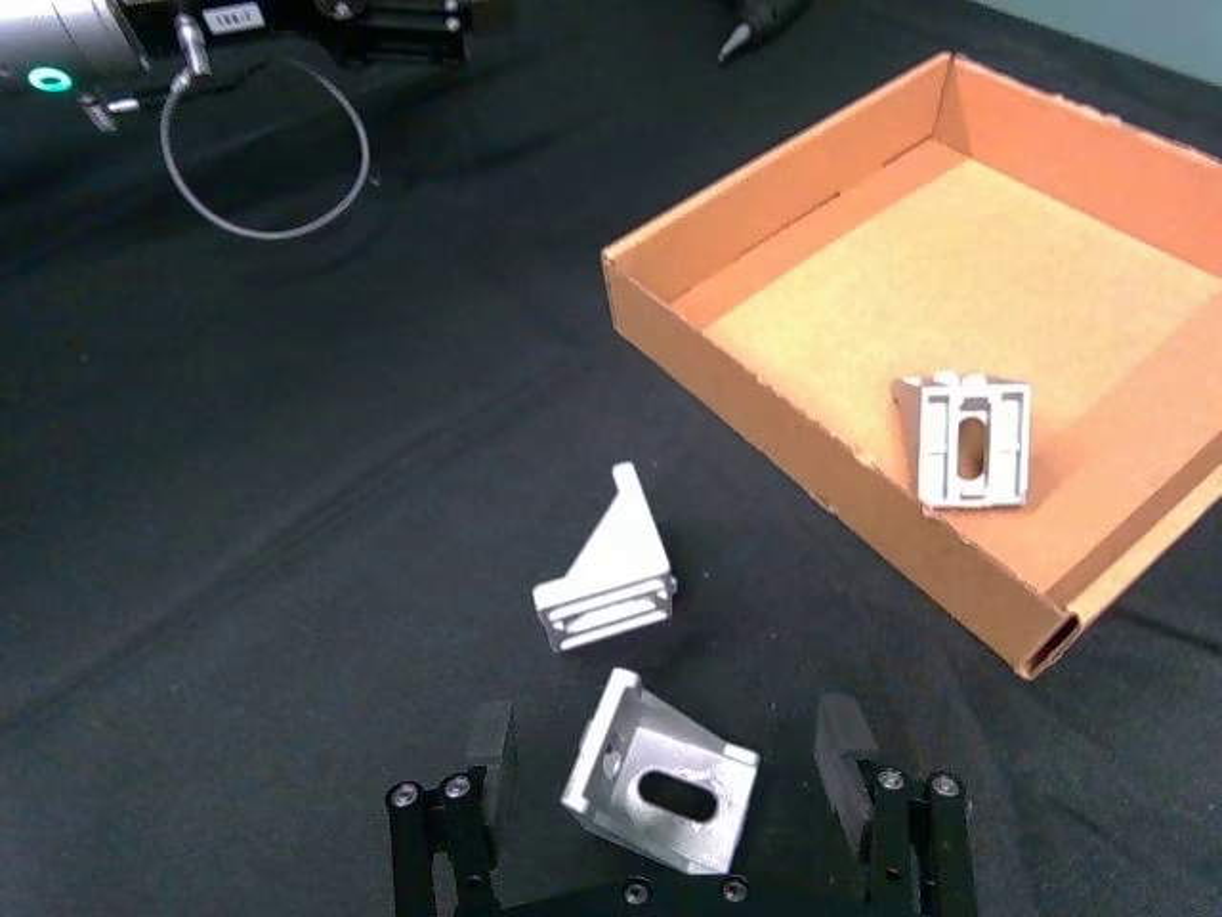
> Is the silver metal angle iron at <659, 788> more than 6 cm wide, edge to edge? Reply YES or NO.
NO
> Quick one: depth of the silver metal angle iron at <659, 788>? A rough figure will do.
8 in
